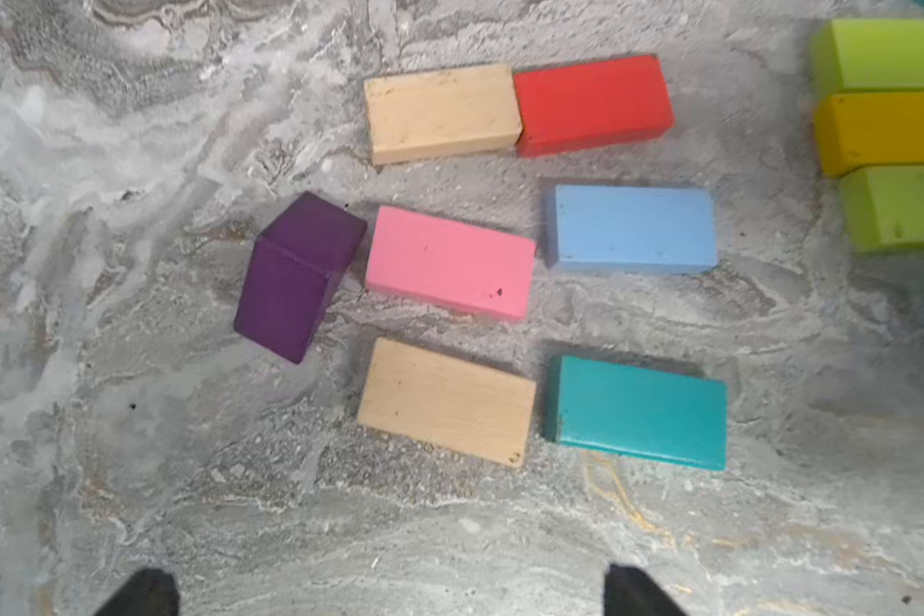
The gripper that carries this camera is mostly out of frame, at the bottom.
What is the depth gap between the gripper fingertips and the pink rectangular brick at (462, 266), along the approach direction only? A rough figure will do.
14 centimetres.
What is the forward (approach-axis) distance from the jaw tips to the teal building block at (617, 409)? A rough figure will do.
10 centimetres.
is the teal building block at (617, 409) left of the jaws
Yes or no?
No.
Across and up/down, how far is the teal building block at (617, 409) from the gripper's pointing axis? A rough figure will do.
Right: 8 centimetres / down: 5 centimetres.
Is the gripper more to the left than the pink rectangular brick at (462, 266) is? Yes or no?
Yes.
